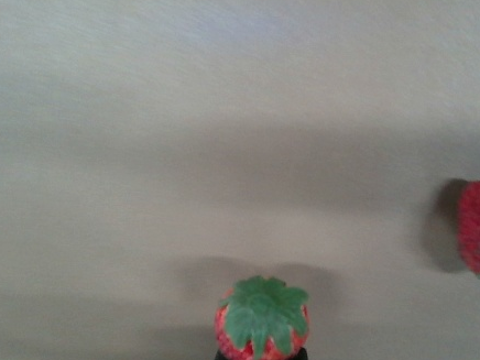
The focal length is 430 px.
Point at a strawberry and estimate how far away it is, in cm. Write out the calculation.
Location: (261, 326)
Edges: (215, 325), (307, 325)
Apparent size = 307 - 215 = 92 px
Real size ~ 3.2 cm
Depth = focal length * real size / apparent size = 430 * 3.2 / 92 = 15.0 cm
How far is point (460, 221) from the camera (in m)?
0.162
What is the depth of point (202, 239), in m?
0.164
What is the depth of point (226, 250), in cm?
16.6
